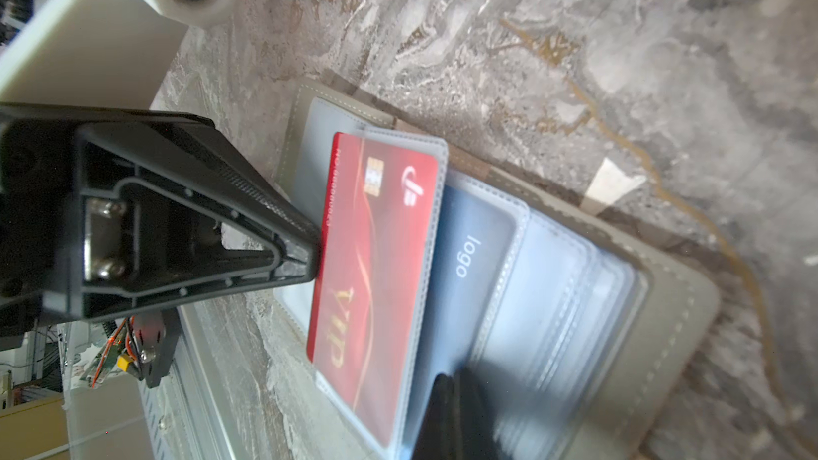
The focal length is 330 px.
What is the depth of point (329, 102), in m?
0.143
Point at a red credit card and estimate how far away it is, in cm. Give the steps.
Position in the image: (380, 191)
Opposite edges: (351, 409), (387, 145)
Size in the image = sqrt((387 - 351)^2 + (409 - 145)^2) = 266 px
Actual size: about 8.4 cm
Distance = focal length * actual size / size in the image = 330 * 8.4 / 266 = 10.4 cm
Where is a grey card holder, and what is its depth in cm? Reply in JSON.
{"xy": [662, 324], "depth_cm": 6.9}
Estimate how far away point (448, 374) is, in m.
0.096
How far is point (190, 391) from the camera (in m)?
0.244
